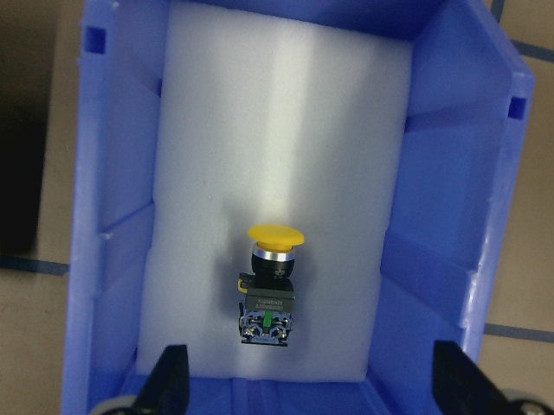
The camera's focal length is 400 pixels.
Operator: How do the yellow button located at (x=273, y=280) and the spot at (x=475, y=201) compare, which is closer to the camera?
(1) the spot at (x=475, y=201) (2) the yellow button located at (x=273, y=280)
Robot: 1
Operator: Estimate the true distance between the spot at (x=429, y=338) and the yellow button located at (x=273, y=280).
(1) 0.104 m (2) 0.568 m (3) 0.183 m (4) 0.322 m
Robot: 1
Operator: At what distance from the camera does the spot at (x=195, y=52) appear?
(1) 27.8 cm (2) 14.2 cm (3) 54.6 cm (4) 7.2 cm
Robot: 1
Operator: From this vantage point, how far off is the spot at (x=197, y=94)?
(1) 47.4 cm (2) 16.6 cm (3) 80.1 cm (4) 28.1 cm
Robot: 4
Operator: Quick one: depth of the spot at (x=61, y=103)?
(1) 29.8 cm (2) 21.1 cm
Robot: 1
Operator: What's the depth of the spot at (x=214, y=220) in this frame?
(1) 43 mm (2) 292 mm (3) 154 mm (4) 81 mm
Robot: 2
